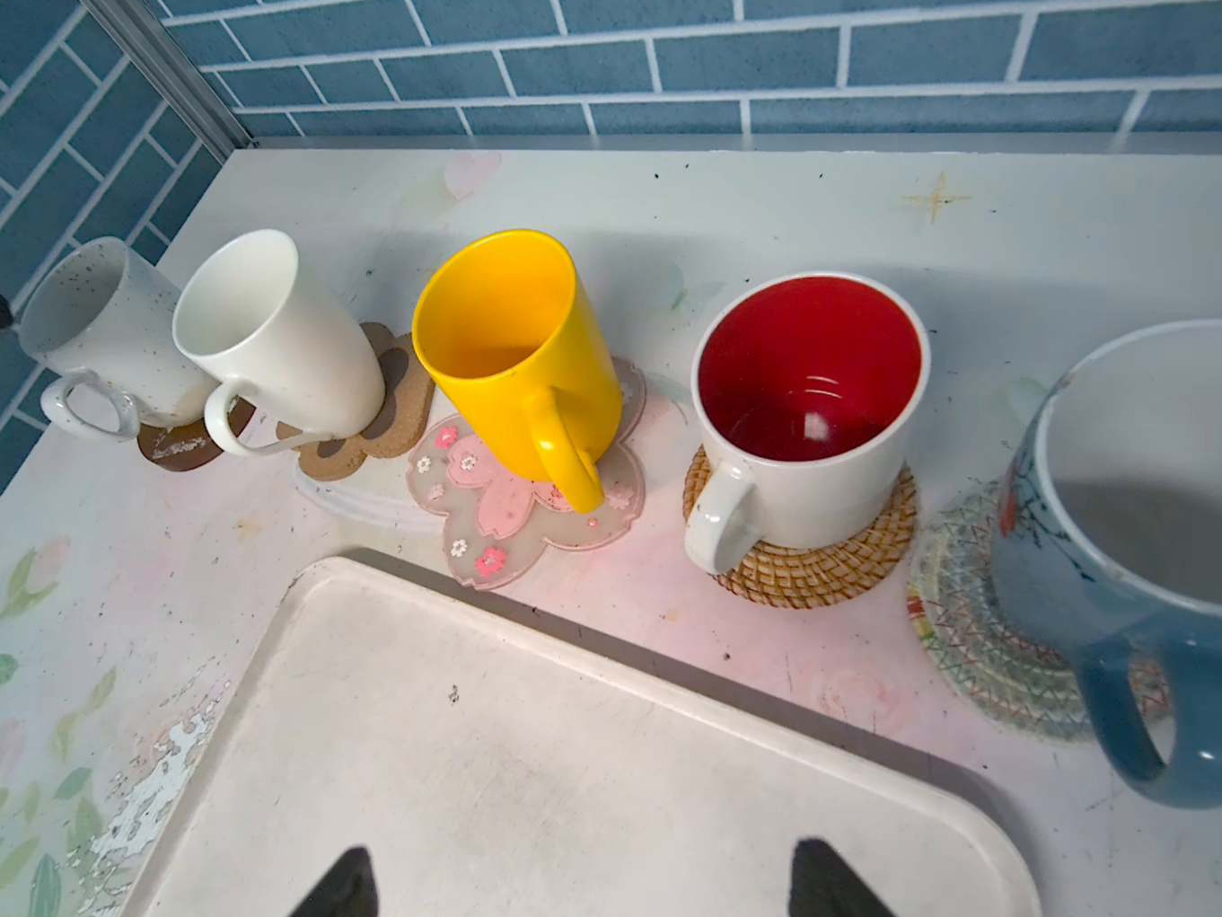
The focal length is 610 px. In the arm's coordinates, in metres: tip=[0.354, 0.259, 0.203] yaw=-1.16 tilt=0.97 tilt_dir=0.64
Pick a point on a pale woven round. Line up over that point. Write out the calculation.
Pale woven round: pixel (778, 576)
Where the gripper would land: (708, 863)
Error right in the picture ≈ 0.044 m
Error up in the picture ≈ 0.114 m
Picture right, in the arm's axes = (cos(yaw), sin(yaw)) = (cos(-1.16), sin(-1.16)) = (0.399, -0.917)
Picture up, in the arm's axes = (-sin(yaw), cos(yaw)) = (0.917, 0.399)
Move = error right · picture right + error up · picture up = 0.044 · (0.399, -0.917) + 0.114 · (0.917, 0.399) = (0.122, 0.005) m
Goal = tip + move = (0.354, 0.259) + (0.122, 0.005) = (0.476, 0.264) m
Length of the move = √(0.122² + 0.005²) = 0.122 m
Lined up before moving (within 0.02 m)? 0.122 ≥ 0.02, so no
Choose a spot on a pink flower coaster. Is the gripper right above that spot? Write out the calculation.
Pink flower coaster: pixel (509, 515)
Where the gripper would land: (708, 863)
Error right in the picture ≈ -0.097 m
Error up in the picture ≈ 0.165 m
Picture right, in the arm's axes = (cos(yaw), sin(yaw)) = (cos(-1.16), sin(-1.16)) = (0.399, -0.917)
Picture up, in the arm's axes = (-sin(yaw), cos(yaw)) = (0.917, 0.399)
Move = error right · picture right + error up · picture up = -0.097 · (0.399, -0.917) + 0.165 · (0.917, 0.399) = (0.113, 0.155) m
Goal = tip + move = (0.354, 0.259) + (0.113, 0.155) = (0.467, 0.414) m
Length of the move = √(0.113² + 0.155²) = 0.192 m
Lined up (within 0.02 m)? 0.192 ≥ 0.02, so no
